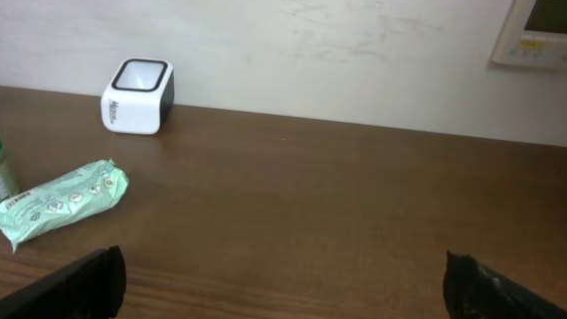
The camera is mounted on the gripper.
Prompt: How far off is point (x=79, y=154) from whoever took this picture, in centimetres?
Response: about 44.8 centimetres

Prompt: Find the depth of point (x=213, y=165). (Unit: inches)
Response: about 18.0 inches

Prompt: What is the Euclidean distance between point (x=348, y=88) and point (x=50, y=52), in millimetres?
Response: about 565 millimetres

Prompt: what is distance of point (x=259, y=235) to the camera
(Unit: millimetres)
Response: about 349 millimetres

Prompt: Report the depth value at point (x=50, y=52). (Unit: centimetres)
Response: about 59.7 centimetres

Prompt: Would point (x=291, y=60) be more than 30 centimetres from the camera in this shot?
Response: yes

